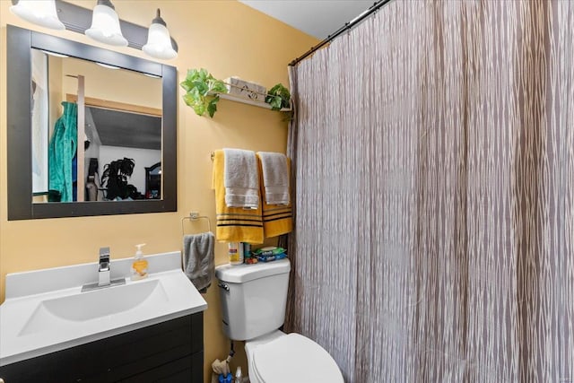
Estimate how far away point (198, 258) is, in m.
1.354
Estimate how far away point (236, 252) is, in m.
1.490
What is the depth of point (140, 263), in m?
1.197
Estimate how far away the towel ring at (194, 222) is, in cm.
140.1
